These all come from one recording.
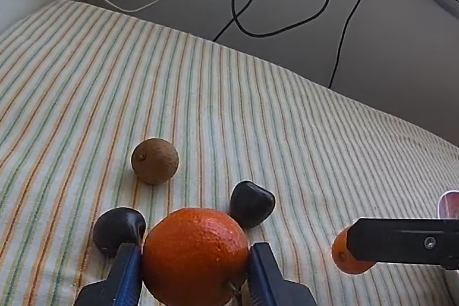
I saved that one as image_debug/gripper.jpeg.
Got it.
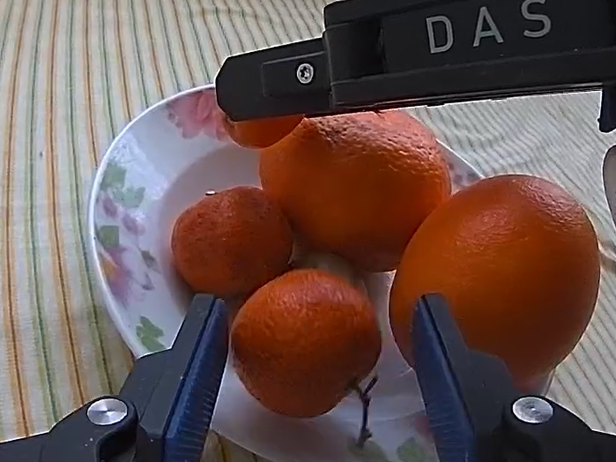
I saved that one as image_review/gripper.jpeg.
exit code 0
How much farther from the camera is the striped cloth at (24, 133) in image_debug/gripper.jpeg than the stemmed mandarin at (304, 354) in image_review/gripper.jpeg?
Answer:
7.4 cm.
